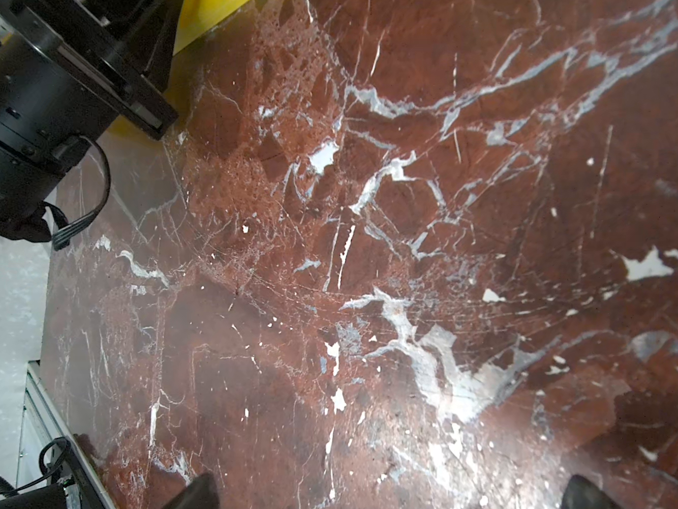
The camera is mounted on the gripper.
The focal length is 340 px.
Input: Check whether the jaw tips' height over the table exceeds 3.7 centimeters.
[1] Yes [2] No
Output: 1
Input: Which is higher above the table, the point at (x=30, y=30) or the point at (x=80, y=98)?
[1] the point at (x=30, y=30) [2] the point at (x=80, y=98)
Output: 1
